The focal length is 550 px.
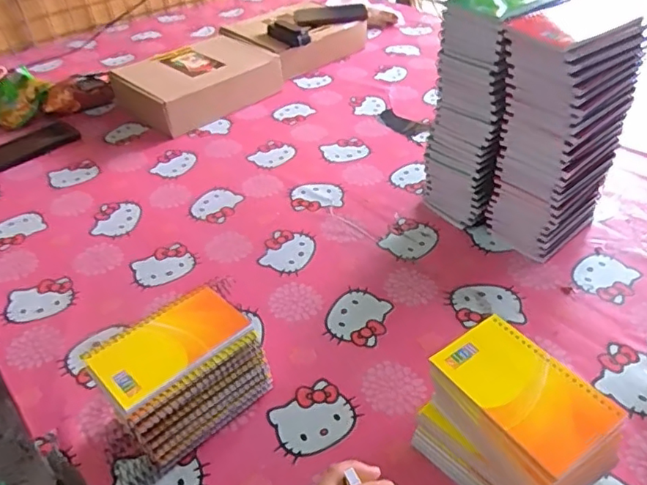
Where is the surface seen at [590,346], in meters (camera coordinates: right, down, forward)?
(0.296, 0.116, 0.599)

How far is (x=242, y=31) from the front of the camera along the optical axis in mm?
1259

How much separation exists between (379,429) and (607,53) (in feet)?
1.444

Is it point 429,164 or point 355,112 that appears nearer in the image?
point 429,164

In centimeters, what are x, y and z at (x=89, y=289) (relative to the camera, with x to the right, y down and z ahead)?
(-30.2, 6.1, 73.4)

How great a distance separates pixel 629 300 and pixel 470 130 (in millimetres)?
280

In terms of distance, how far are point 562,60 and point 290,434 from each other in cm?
45.7

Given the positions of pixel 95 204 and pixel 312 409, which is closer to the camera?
pixel 312 409

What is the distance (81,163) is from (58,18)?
0.746 m

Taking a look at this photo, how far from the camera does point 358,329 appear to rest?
0.646 meters

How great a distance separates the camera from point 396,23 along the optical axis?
56.00 inches

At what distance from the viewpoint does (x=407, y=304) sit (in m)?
0.669

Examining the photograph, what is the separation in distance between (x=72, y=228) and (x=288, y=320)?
39.8 cm

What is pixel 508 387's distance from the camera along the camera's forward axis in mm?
431

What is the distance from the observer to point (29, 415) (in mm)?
584

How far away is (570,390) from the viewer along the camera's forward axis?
16.69 inches

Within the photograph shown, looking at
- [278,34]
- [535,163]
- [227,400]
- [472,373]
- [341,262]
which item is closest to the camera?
[472,373]

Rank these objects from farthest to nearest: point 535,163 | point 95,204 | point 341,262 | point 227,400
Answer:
point 95,204 → point 341,262 → point 535,163 → point 227,400

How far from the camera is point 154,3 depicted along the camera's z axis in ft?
5.100

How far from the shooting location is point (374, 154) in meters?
0.943

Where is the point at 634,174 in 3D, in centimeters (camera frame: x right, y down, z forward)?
(48.6, -10.6, 83.9)

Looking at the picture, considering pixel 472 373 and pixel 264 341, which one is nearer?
pixel 472 373

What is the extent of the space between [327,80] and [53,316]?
2.439 feet
